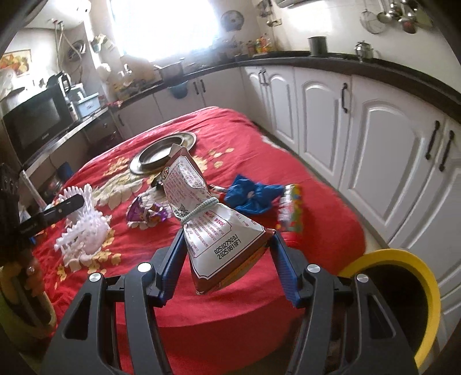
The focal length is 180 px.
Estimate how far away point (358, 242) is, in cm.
19.3
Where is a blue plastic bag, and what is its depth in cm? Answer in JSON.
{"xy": [251, 196], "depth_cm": 23.9}
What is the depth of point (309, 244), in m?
0.191
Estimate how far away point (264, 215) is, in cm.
23.1
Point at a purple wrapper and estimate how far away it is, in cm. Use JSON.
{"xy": [144, 215], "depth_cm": 26.4}
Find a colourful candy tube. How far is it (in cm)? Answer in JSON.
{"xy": [292, 212], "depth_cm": 20.0}
